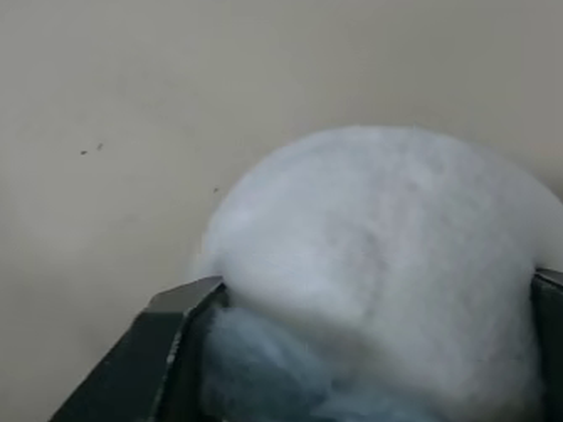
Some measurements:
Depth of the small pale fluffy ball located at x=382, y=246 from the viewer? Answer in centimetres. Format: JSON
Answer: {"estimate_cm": 8.7}
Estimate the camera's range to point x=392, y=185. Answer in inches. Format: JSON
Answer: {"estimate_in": 3.6}
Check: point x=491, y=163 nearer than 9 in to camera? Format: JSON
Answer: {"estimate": true}
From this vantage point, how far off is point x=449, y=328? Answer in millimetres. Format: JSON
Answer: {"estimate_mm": 81}
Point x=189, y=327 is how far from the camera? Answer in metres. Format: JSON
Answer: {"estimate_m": 0.078}
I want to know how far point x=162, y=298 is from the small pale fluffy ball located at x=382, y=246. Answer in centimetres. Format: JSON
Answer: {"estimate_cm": 3.0}
